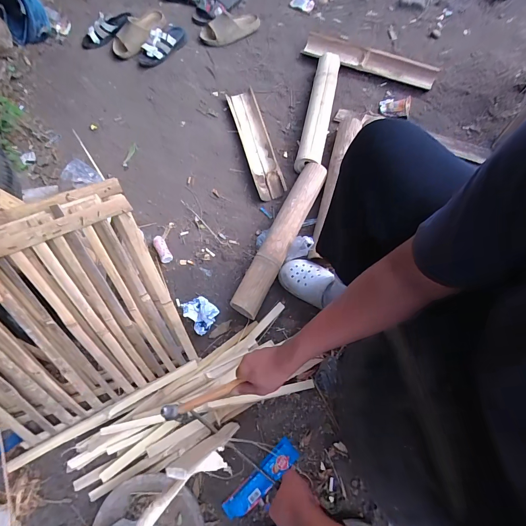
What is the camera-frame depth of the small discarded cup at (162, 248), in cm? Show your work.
Edge pixels: (155, 236), (169, 263)
Physical size across the line of sight ≈ 9.6 cm
Size in the image = √((169 − 155)² + (263 − 236)²) = 30 px
Focal length ≈ 310 px
Depth = focal length × physical size ÷ size in the image = 310 × 9.6 ÷ 30 = 99.2 cm
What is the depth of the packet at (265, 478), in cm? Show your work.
Edge pixels: (293, 445), (228, 517)
Physical size across the line of sight ≈ 23.1 cm
Size in the image = √((293 − 228)² + (517 − 445)²) = 97 px
Depth = focal length × physical size ÷ size in the image = 310 × 23.1 ÷ 97 = 73.8 cm
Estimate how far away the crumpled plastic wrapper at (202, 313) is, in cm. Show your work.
Edge pixels: (182, 303), (205, 334)
Physical size across the line of sight ≈ 11.1 cm
Size in the image = √((205 − 182)² + (334 − 303)²) = 39 px
Depth = focal length × physical size ÷ size in the image = 310 × 11.1 ÷ 39 = 88.2 cm
